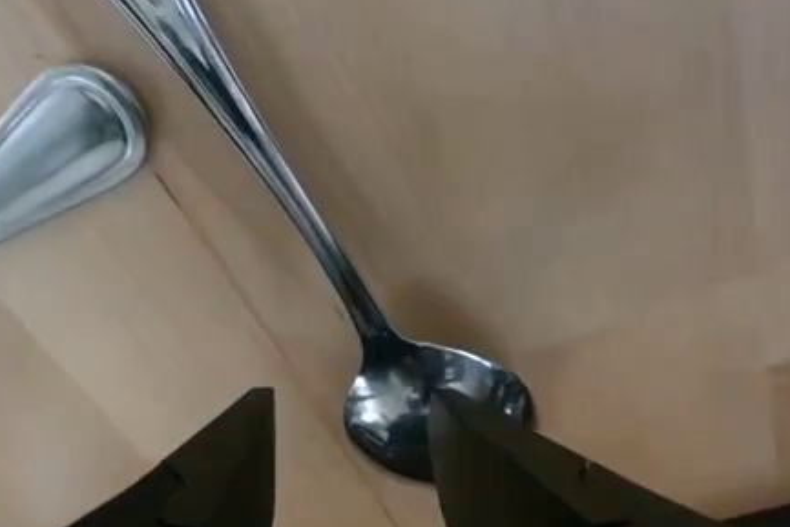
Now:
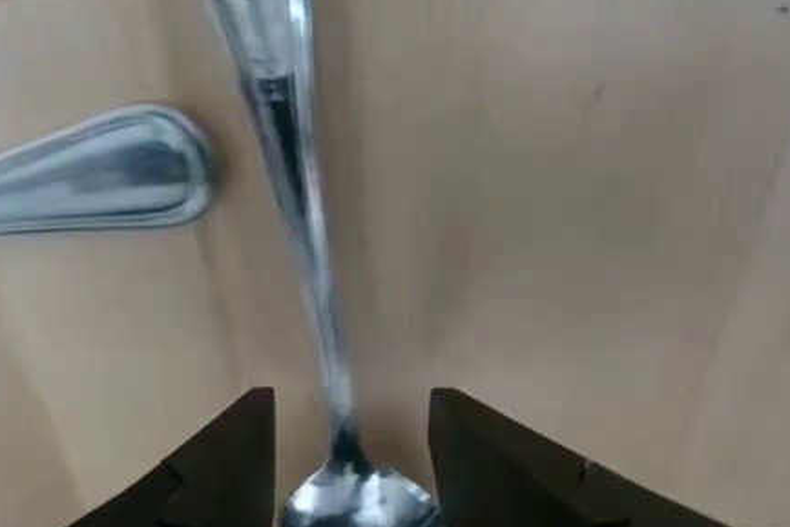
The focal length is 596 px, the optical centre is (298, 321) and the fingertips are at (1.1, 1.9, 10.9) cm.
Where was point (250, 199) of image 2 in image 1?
[183, 122]
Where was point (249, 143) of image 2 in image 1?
[159, 68]
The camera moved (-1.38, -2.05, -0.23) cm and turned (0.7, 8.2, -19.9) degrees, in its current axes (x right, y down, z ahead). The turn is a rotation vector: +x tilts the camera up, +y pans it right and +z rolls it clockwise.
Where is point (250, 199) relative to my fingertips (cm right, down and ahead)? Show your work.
Match in image 1: (183, 122)
Lens distortion: small
Corrected for the turn = (183, 122) rotated by (-0.7, -8.2, 19.9) degrees = (171, 81)
Disparity in y = 81 − 199 = -118 px
Pixels from centre = 81 − 321 = -240 px
Depth = (focal length × move down − pixels from centre × move ahead) ÷ disparity = (596 × (-2.05) − (-240) × (-0.23)) ÷ (-118) = (-1221.8 − 55.2) ÷ (-118) = -1277 ÷ (-118) = 10.8 cm
Right of the camera = (x − centre x) × depth ÷ focal length = (250 − 298) × 10.8 ÷ 596 = -0.9 cm
Down from the camera = (y − centre y) × depth ÷ focal length = (199 − 321) × 10.8 ÷ 596 = -2.2 cm
From the fingertips = (right, down, depth) − fingertips = (-0.9, -2.2, 10.8) − (1.1, 1.9, 10.9) = (-2.0, -4.1, -0.1) cm
Would closing now pinch that exact spot? no
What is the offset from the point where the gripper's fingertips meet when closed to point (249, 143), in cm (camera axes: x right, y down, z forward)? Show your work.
Match in image 1: (159, 68)
Lens distortion: small
Corrected for the turn = (159, 68) rotated by (-0.7, -8.2, 19.9) degrees = (166, 20)
Disparity in y = 20 − 143 = -123 px
Pixels from centre = 20 − 321 = -301 px
Depth = (focal length × move down − pixels from centre × move ahead) ÷ disparity = (596 × (-2.05) − (-301) × (-0.23)) ÷ (-123) = (-1221.8 − 69.23) ÷ (-123) = -1291.03 ÷ (-123) = 10.5 cm
Right of the camera = (x − centre x) × depth ÷ focal length = (249 − 298) × 10.5 ÷ 596 = -0.9 cm
Down from the camera = (y − centre y) × depth ÷ focal length = (143 − 321) × 10.5 ÷ 596 = -3.1 cm
From the fingertips = (right, down, depth) − fingertips = (-0.9, -3.1, 10.5) − (1.1, 1.9, 10.9) = (-2.0, -5.0, -0.4) cm
Would closing now pinch that exact spot? no
